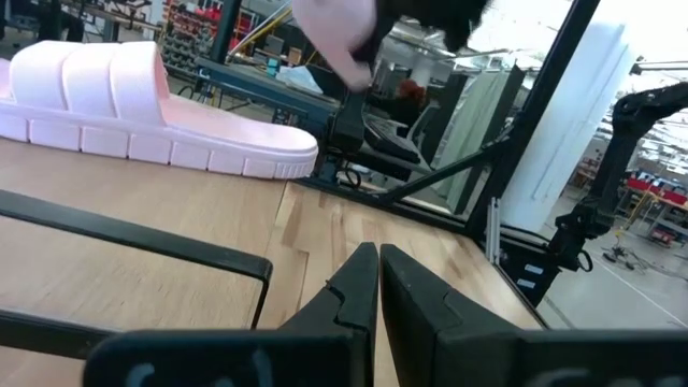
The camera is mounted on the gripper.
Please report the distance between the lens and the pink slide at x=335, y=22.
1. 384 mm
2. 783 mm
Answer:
1.
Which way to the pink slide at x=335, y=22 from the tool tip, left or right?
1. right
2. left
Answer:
2.
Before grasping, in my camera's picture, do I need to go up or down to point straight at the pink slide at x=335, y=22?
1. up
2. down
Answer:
1.
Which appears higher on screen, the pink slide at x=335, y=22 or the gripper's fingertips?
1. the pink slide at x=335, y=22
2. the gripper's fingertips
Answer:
1.
